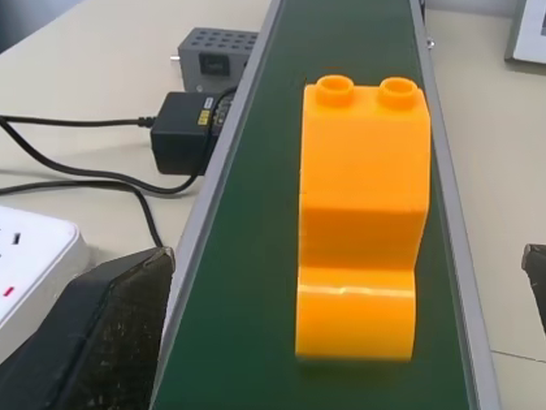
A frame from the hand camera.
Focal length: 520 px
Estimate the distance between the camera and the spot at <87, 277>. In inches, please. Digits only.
3.1
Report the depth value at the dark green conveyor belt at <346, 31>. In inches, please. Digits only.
12.0
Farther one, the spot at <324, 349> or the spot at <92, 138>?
spot at <92, 138>
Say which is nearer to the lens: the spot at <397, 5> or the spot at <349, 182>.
spot at <349, 182>
